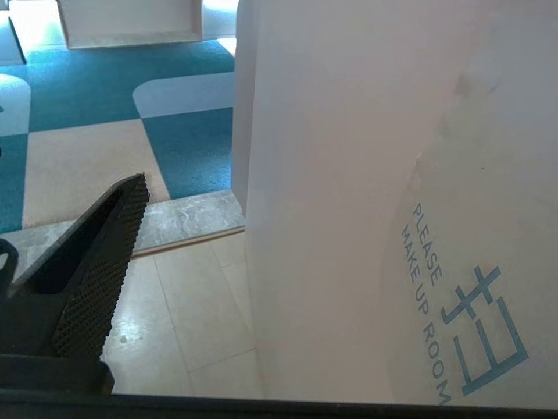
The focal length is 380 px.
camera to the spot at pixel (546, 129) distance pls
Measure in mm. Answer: Looks like 147mm.
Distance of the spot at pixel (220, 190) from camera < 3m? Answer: Yes.
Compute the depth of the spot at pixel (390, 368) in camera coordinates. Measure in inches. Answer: Close to 11.1in.
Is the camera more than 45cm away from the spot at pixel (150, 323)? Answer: Yes.
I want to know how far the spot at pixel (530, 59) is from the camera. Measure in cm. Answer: I'd say 15.3cm.
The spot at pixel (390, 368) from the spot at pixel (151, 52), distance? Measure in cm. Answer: roughly 274.3cm
